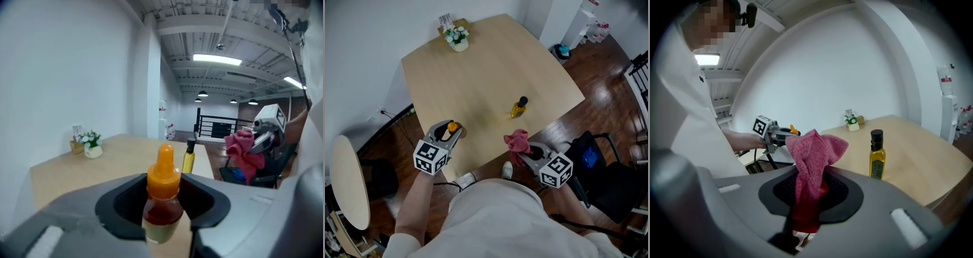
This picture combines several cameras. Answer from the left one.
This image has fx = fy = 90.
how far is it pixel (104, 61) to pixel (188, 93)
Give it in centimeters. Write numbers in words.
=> four hundred eighty-eight centimetres
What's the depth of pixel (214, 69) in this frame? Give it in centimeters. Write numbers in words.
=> two hundred fifty-three centimetres
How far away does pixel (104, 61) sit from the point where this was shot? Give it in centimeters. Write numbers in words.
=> sixty-nine centimetres
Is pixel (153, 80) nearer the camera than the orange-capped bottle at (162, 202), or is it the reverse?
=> the orange-capped bottle at (162, 202)
